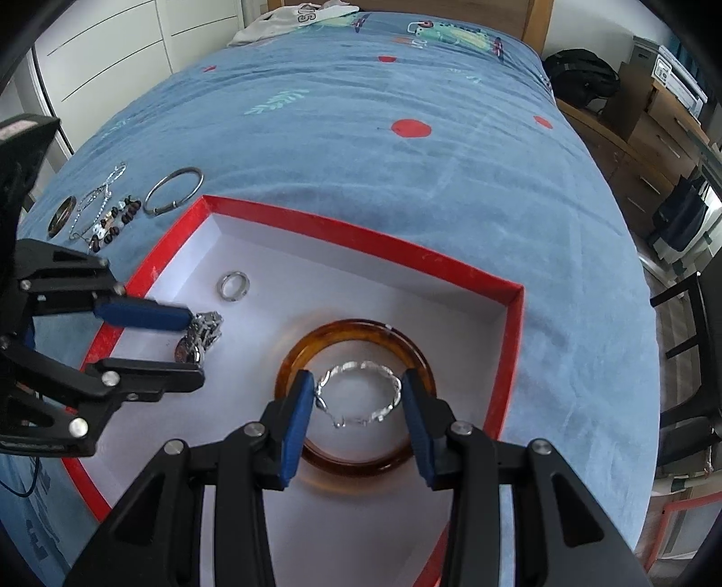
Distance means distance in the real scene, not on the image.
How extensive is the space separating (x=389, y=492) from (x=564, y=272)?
0.186m

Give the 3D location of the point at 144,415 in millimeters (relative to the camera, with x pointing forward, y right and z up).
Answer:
(123, -130, -68)

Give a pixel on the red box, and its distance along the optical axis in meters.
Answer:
[511,352], 0.104 meters

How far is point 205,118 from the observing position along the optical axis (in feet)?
0.961

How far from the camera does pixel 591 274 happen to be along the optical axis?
165mm

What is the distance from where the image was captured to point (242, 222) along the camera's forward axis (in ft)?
0.539

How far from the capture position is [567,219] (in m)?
0.193

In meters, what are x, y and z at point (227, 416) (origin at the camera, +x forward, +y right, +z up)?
(0.127, -0.068, -0.059)

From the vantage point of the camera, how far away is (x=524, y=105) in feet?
1.178

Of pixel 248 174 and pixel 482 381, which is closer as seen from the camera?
pixel 482 381

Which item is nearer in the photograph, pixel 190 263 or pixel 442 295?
pixel 442 295

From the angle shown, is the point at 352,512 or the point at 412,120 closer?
the point at 352,512

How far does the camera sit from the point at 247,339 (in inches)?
5.80

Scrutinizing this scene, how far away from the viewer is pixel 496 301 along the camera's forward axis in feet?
0.407

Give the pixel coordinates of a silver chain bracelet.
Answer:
(362, 393)

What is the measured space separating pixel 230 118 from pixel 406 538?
0.449 metres

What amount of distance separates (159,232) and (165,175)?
0.342ft

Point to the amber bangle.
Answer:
(356, 467)

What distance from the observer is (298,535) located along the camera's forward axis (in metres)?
0.096

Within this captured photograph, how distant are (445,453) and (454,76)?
0.612m
